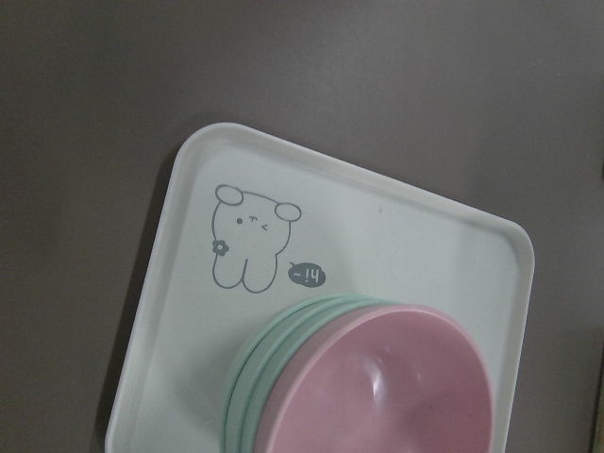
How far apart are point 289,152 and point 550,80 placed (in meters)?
0.280

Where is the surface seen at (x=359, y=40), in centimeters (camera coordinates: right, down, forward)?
(4.2, -13.9, 32.2)

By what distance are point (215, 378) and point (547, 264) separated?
0.313 m

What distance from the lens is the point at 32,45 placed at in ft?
0.777

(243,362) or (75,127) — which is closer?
(243,362)

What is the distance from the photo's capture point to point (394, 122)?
33.4 centimetres

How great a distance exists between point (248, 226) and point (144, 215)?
0.064m

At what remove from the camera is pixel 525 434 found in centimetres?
38.6

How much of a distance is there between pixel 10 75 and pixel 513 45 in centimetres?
38.6

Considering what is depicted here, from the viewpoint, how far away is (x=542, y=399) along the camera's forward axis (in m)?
0.396

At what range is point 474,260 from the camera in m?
0.363

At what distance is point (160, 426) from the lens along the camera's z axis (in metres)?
0.260

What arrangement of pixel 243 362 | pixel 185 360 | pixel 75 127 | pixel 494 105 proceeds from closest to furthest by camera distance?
pixel 243 362 < pixel 75 127 < pixel 185 360 < pixel 494 105

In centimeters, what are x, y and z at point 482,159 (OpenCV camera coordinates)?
(15.2, -5.8, 37.1)

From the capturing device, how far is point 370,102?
326mm

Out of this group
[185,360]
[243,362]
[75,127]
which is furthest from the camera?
[185,360]

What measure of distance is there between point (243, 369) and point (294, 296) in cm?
8.5

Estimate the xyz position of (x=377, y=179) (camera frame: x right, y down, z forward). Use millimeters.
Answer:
(54, -36, 320)

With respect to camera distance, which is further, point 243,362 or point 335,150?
point 335,150

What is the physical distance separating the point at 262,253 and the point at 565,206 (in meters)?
0.304

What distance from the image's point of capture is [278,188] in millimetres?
293

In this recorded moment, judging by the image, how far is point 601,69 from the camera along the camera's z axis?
441mm

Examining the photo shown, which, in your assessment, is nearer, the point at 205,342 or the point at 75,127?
the point at 75,127
